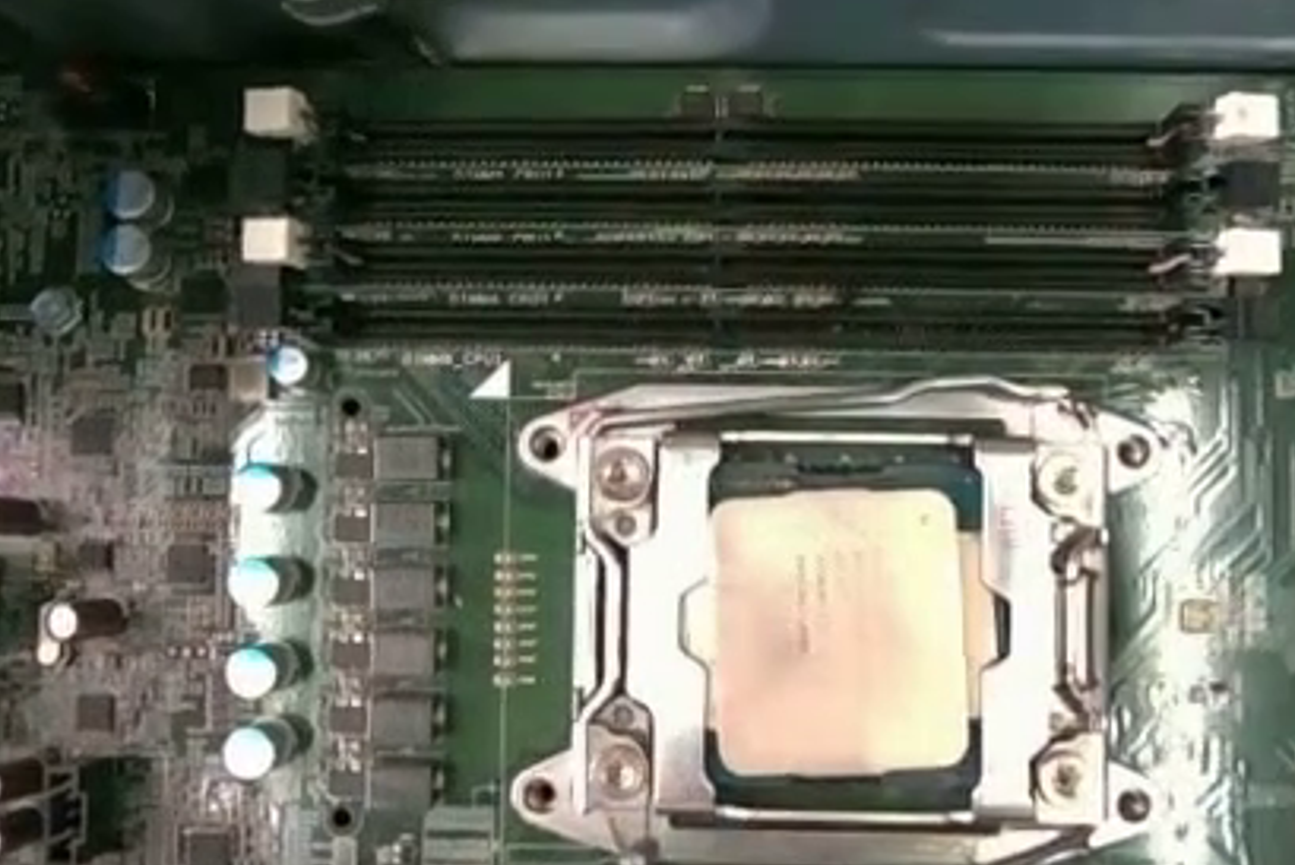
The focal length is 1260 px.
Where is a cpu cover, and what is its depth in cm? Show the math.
Pixel: (1040, 647)
Opposite edges: (574, 622), (1106, 622)
Size in the image = 1106 − 574 = 532 px
Physical size ≈ 8.3 cm
Distance from the camera = focal length × physical size ÷ size in the image = 1260 × 8.3 ÷ 532 = 19.7 cm
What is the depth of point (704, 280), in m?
0.202
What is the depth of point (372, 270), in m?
0.201
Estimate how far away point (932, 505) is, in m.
0.193
